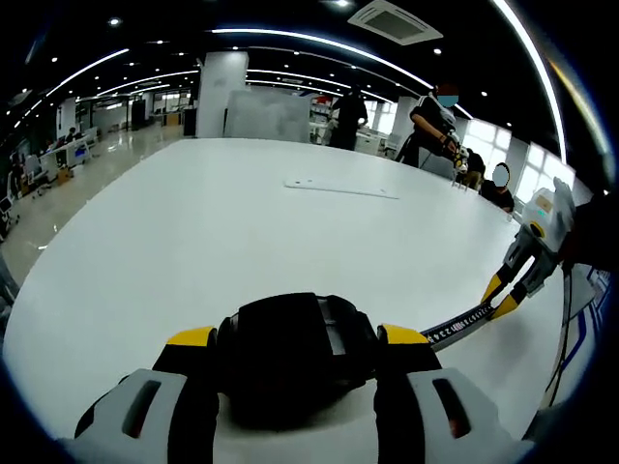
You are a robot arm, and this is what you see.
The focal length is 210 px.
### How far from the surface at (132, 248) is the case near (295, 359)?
~25.4 cm

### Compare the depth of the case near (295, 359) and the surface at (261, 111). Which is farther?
the surface at (261, 111)

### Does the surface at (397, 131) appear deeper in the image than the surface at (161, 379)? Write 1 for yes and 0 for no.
1

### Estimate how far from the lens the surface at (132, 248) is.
~19.4 cm

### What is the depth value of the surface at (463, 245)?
~35.7 cm

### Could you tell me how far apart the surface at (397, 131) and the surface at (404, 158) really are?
~494.6 cm

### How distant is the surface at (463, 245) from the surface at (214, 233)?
~49.0 cm

